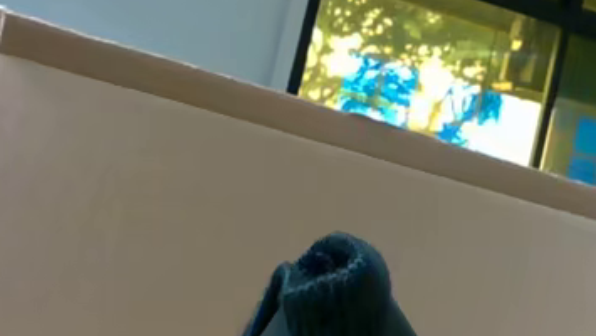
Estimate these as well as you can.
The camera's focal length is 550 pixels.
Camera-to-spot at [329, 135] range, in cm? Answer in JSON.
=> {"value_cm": 48}
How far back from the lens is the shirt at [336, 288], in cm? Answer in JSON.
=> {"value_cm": 8}
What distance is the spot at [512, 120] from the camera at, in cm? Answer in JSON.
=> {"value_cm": 251}
